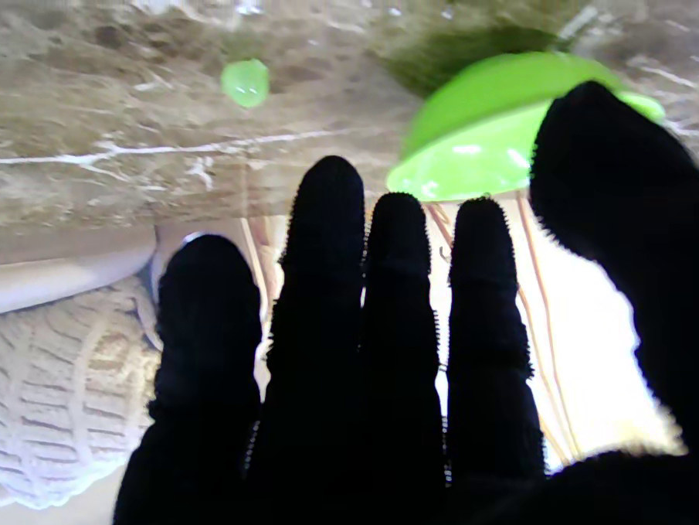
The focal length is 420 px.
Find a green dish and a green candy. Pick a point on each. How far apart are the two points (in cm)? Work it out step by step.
Green dish: pixel (476, 124), depth ≈ 19.1 cm
Green candy: pixel (246, 74), depth ≈ 18.9 cm
Difference across the image ≈ 10.6 cm
Depth difference = 19.1 - 18.9 = 0.2 cm
Total distance = √(difference across the image² + depth difference²) = √(10.6² + 0.2²) = 10.6 cm
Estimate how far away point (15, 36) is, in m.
0.151
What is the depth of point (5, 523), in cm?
30.2
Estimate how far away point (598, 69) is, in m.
0.203
